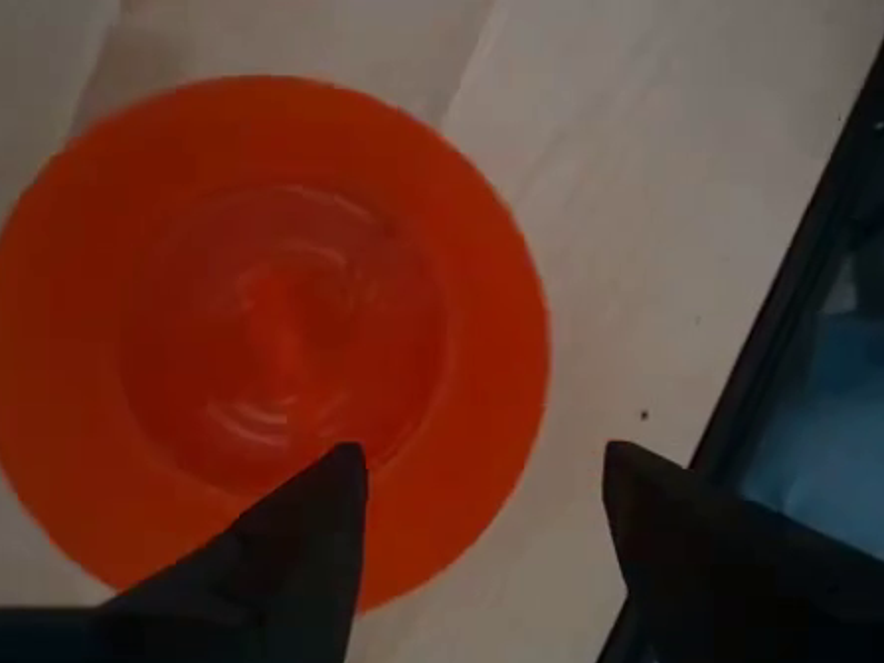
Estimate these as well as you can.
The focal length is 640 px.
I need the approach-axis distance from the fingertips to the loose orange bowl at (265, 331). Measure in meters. 0.071
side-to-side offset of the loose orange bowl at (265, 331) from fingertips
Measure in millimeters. left by 56
